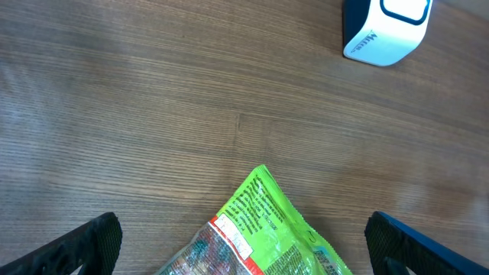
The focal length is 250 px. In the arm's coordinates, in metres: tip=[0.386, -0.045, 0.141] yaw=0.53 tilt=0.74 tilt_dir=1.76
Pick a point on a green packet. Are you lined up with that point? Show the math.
Green packet: pixel (258, 240)
Going straight down, the gripper lands at: (196, 208)
Offset right in the picture ≈ 0.055 m
Offset up in the picture ≈ -0.027 m
Picture right, in the arm's axes = (cos(yaw), sin(yaw)) = (cos(0.53), sin(0.53)) = (0.863, 0.506)
Picture up, in the arm's axes = (-sin(yaw), cos(yaw)) = (-0.506, 0.863)
Move = offset right × picture right + offset up × picture up = 0.055 × (0.863, 0.506) + (-0.027) × (-0.506, 0.863) = (0.061, 0.005) m
New position = tip + move = (0.386, -0.045) + (0.061, 0.005) = (0.447, -0.040) m
Length of the move = √(0.061² + 0.005²) = 0.061 m
Lined up (within 0.02 m)? 0.061 ≥ 0.02, so no
